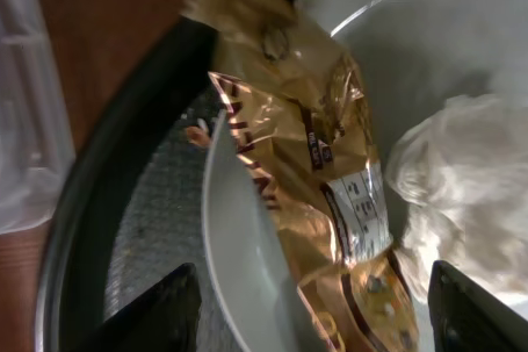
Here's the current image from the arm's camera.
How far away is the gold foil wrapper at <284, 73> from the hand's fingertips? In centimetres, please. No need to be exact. 5 centimetres
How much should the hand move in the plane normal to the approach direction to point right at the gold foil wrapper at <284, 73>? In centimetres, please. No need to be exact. left: 1 centimetre, up: 5 centimetres
